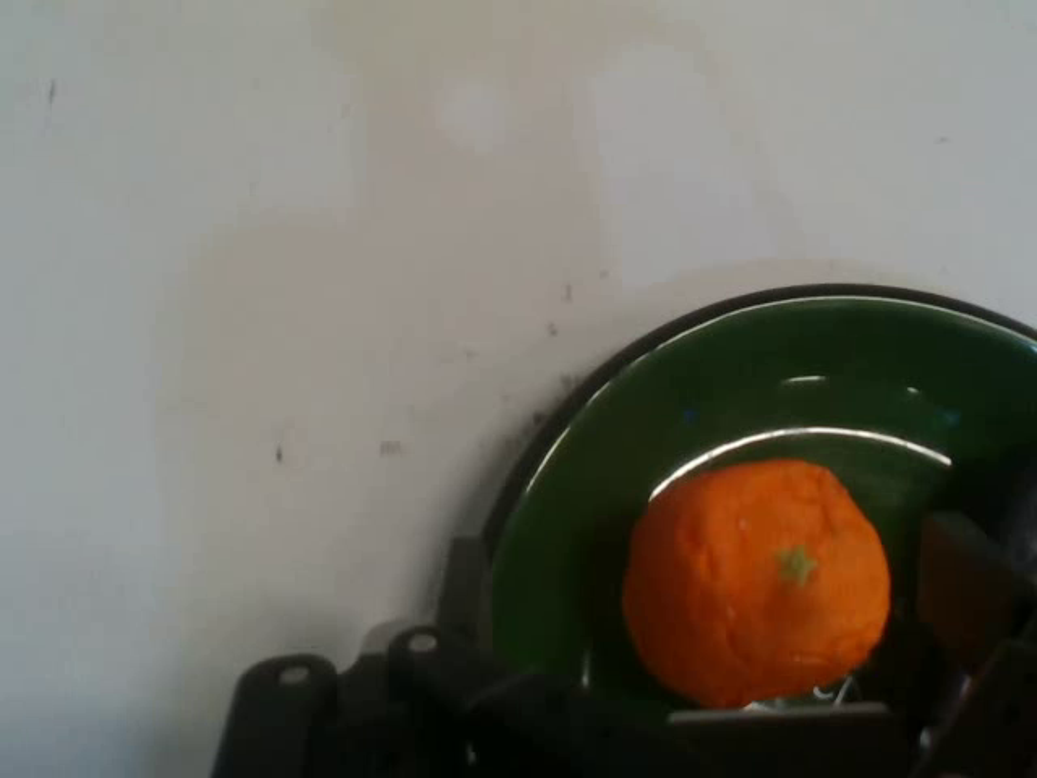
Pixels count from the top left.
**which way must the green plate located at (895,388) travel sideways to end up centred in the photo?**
left

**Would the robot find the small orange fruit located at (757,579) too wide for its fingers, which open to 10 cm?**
no

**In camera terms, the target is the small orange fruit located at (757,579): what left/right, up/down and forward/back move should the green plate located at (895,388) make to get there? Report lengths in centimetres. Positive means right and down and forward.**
-5.5, +4.1, -6.6

